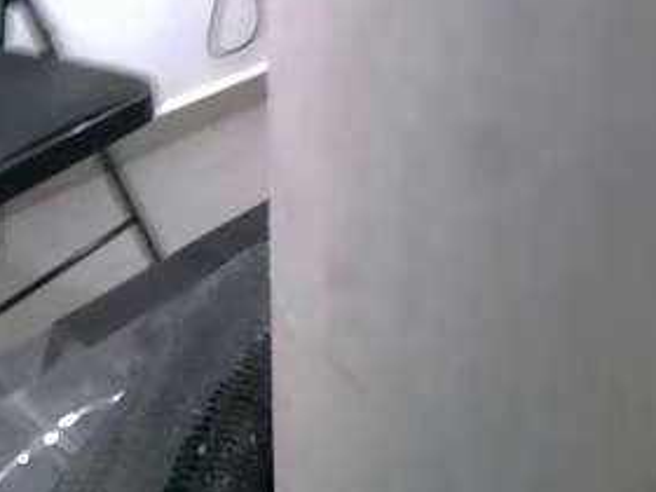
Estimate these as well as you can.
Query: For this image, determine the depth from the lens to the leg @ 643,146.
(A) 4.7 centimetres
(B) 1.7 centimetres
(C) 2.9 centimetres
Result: A
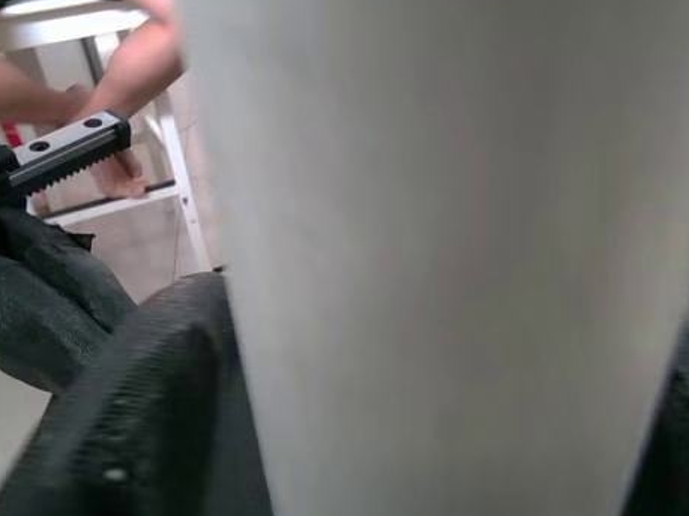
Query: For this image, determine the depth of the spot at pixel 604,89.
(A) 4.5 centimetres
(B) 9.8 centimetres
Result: A
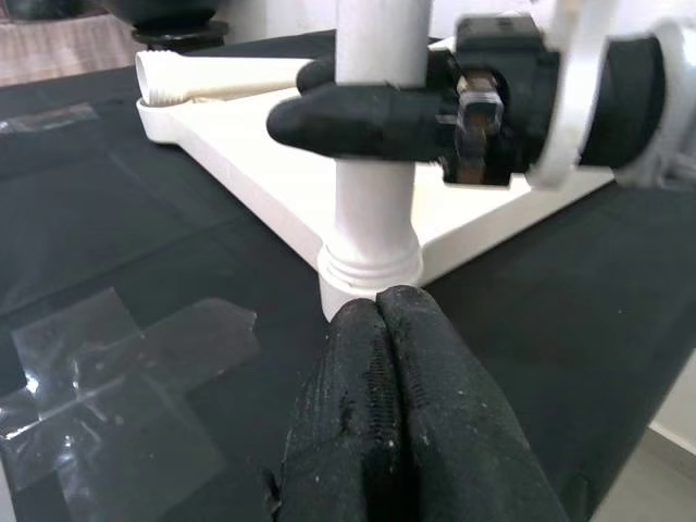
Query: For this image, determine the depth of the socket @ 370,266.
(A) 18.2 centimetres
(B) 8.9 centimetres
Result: A
